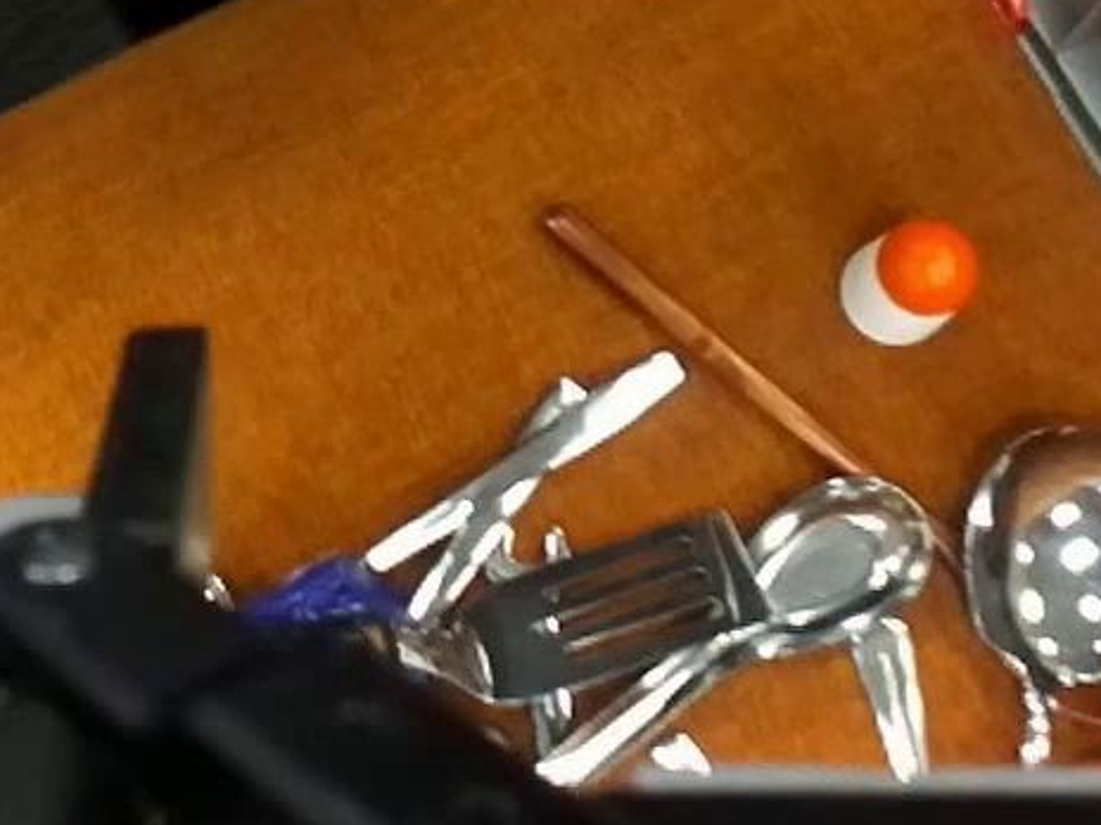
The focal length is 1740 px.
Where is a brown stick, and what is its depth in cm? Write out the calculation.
Location: (713, 356)
Edge pixels: (546, 212), (854, 476)
Size in the image = √((854 - 546)² + (476 - 212)²) = 406 px
Physical size ≈ 12.5 cm
Depth = focal length × physical size / size in the image = 1740 × 12.5 / 406 = 53.6 cm
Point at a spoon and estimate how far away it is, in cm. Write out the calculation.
Location: (1071, 586)
Edge pixels: (1028, 432), (1097, 686)
Size in the image = √((1097 - 1028)² + (686 - 432)²) = 263 px
Physical size ≈ 7.7 cm
Depth = focal length × physical size / size in the image = 1740 × 7.7 / 263 = 50.9 cm
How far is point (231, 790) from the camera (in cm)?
9.0
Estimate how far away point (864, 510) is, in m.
0.525
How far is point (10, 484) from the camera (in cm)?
57.5
